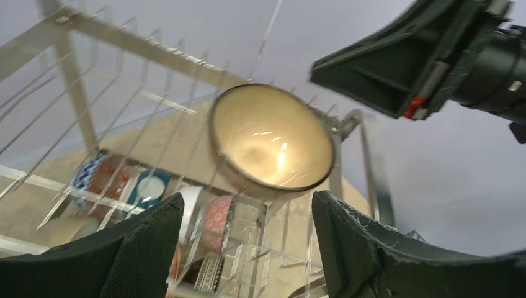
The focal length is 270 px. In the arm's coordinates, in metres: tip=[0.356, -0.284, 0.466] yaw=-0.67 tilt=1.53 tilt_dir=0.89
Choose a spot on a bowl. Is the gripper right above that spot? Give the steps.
Bowl: pixel (269, 133)
Where the gripper would land: below the image
Error right in the image: about 0.037 m
Error up in the image: about 0.125 m
Image right, in the arm's axes = (cos(yaw), sin(yaw)) = (cos(-0.67), sin(-0.67)) = (0.784, -0.621)
Image up, in the arm's axes = (-sin(yaw), cos(yaw)) = (0.621, 0.784)
Move = error right * image right + error up * image up = 0.037 * (0.784, -0.621) + 0.125 * (0.621, 0.784) = (0.107, 0.075) m
New position = tip + move = (0.356, -0.284) + (0.107, 0.075) = (0.463, -0.209) m
Length of the move = sqrt(0.107^2 + 0.075^2) = 0.131 m
Lined up (within 0.02 m)? 0.131 >= 0.02, so no
